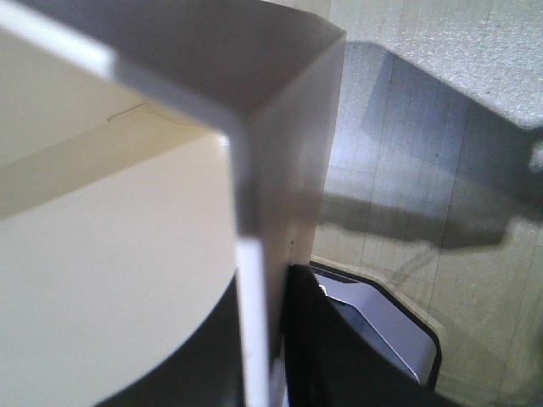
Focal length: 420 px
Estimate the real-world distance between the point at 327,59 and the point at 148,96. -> 8.4 cm
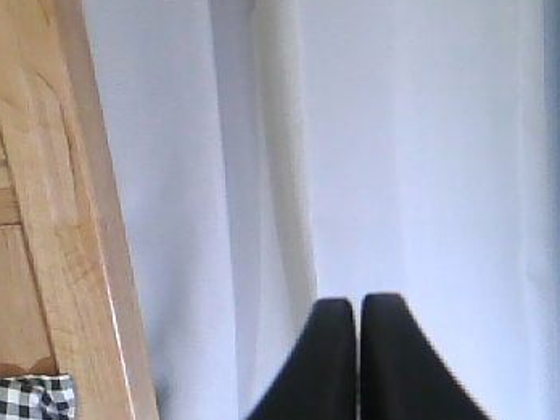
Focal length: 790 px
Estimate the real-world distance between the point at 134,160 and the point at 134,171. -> 1.1 cm
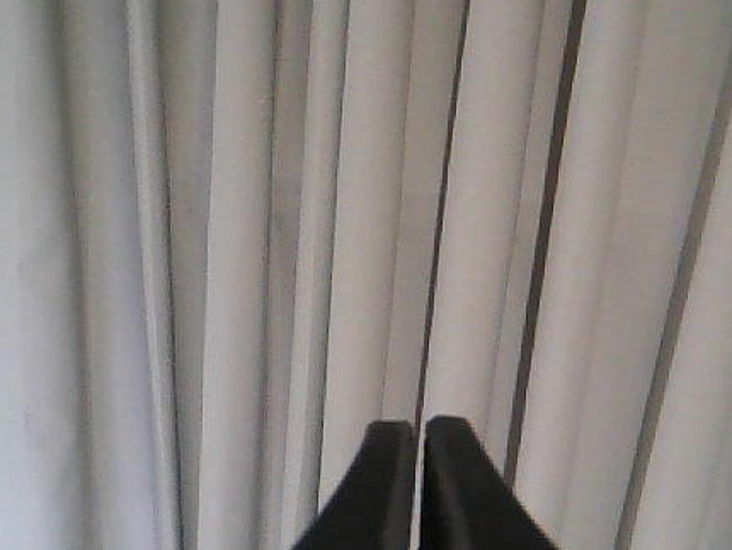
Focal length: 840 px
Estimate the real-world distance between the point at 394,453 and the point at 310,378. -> 77.4 cm
